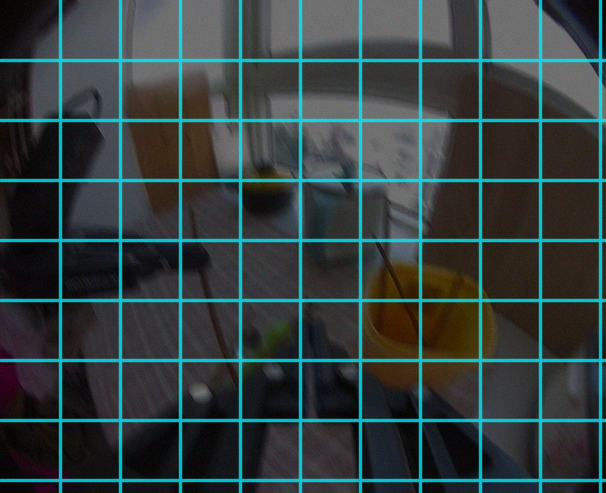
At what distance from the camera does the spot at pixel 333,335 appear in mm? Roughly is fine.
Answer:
About 338mm
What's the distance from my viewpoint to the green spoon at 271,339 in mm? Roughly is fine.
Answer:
About 328mm
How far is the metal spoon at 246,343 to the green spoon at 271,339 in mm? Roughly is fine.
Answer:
About 37mm
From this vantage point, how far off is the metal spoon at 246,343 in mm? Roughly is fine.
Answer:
About 323mm
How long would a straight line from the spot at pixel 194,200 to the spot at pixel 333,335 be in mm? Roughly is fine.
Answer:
About 633mm
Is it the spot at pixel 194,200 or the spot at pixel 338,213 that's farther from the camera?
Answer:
The spot at pixel 194,200
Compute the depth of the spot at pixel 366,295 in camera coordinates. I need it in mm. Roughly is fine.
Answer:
About 219mm
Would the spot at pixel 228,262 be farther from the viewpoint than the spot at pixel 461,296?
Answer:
Yes
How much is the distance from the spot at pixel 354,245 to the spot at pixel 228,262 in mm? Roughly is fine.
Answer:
About 253mm
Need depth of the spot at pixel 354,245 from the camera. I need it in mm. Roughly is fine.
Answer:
About 433mm
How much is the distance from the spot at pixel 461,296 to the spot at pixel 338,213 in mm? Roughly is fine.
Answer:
About 235mm
